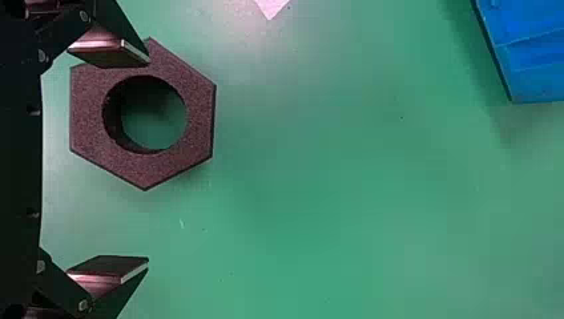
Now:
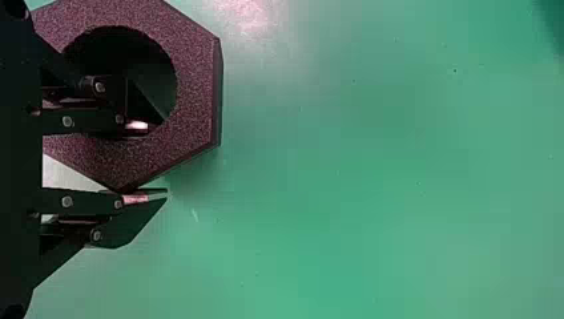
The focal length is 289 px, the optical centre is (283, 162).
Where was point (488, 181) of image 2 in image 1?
[426, 207]
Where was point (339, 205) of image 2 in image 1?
[301, 221]
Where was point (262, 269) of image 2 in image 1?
[235, 270]
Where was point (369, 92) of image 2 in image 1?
[330, 132]
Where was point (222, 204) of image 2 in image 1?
[205, 216]
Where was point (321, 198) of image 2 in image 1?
[286, 215]
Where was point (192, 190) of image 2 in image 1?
[181, 204]
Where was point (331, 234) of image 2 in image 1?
[293, 244]
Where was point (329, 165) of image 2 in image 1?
[294, 189]
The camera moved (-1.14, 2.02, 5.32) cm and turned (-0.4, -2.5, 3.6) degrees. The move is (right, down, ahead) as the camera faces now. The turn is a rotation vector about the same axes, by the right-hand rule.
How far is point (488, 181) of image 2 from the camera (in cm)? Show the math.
Match in image 1: (426, 207)
Lens distortion: small
With the camera's turn undone = (426, 207) rotated by (0.4, 2.5, -3.6) degrees = (444, 196)
Disparity in x = 444 - 488 = -44 px
Pixels from centre = 444 - 283 = 161 px
Depth = (focal length * move right - pixels from centre * move ahead) / disparity = (289 * (-1.14) - 161 * 5.32) / (-44) = (-329.46 - 856.52) / (-44) = -1185.98 / (-44) = 27.0 cm
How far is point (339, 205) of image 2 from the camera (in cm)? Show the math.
Match in image 1: (301, 221)
Lens distortion: small
With the camera's turn undone = (301, 221) rotated by (0.4, 2.5, -3.6) degrees = (317, 217)
Disparity in x = 317 - 339 = -22 px
Pixels from centre = 317 - 283 = 34 px
Depth = (focal length * move right - pixels from centre * move ahead) / disparity = (289 * (-1.14) - 34 * 5.32) / (-22) = (-329.46 - 180.88) / (-22) = -510.34 / (-22) = 23.2 cm
